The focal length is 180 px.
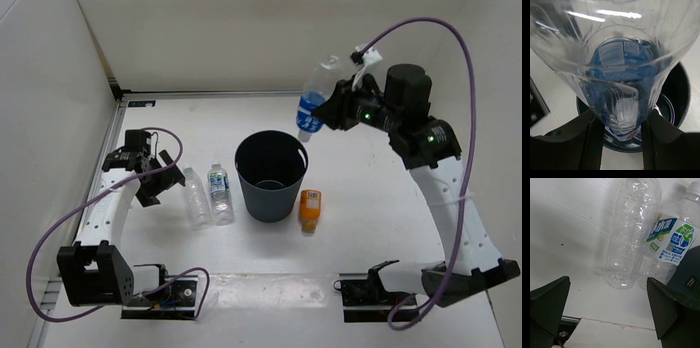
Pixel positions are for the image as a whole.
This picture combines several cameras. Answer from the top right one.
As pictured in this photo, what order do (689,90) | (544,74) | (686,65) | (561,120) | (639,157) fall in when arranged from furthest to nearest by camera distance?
1. (544,74)
2. (561,120)
3. (686,65)
4. (639,157)
5. (689,90)

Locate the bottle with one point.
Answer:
(618,36)

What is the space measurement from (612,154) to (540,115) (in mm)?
277

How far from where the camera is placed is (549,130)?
0.588 meters

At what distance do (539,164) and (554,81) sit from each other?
635mm

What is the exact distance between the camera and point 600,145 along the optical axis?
0.103 metres

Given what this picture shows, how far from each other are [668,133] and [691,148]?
0.046 meters

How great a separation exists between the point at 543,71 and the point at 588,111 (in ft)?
2.048

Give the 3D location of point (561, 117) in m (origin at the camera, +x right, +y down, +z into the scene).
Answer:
(-0.169, 0.105, 0.596)

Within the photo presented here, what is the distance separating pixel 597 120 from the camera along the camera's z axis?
0.337 ft

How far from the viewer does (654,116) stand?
9.9 centimetres

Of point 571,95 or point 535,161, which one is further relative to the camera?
point 571,95

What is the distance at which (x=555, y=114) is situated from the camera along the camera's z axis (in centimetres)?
60.8

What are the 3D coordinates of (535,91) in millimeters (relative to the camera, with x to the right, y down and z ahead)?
(-279, 23, 659)

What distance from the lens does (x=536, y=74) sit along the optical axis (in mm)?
686

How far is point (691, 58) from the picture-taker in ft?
1.738

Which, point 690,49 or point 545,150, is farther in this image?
point 690,49

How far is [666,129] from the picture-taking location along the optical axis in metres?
0.080
